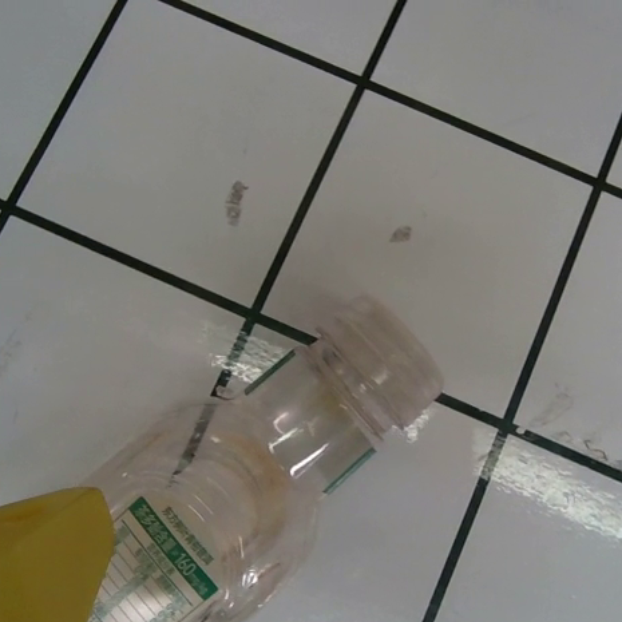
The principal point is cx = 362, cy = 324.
how far is the bottle from the camera along each axis (x right, y down, z forward)? give three numbers in centimetres. (-1.3, 3.2, 18.7)
Estimate the position of the green-and-white label with respect to the gripper's fingertips: three numbers x, y, z in centimetres, camera axes x right, y down, z forward. (-5.1, 2.8, 3.1)
